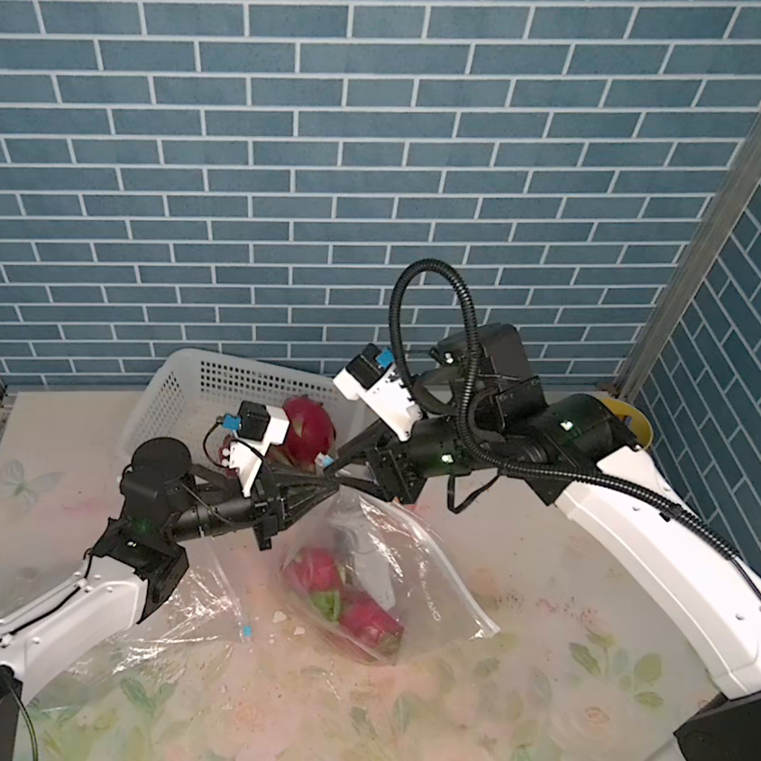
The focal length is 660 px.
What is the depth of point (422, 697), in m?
0.877
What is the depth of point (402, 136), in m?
0.905
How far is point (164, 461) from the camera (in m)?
0.631
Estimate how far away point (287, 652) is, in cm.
91.7
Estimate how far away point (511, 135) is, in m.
0.907
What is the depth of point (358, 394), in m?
0.632
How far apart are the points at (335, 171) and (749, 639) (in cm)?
76.1
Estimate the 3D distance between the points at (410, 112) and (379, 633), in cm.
68.1
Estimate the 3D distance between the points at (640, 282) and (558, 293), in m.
0.128
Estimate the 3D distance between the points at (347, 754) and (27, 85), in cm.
94.5
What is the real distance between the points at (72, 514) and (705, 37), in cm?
108.6
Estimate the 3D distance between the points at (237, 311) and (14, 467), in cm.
46.1
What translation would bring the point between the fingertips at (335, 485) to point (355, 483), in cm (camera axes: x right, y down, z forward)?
1.6, -0.5, -5.7
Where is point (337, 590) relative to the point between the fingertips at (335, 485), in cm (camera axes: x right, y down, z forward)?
1.0, 13.6, 9.8
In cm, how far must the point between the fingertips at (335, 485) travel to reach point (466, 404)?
21.3
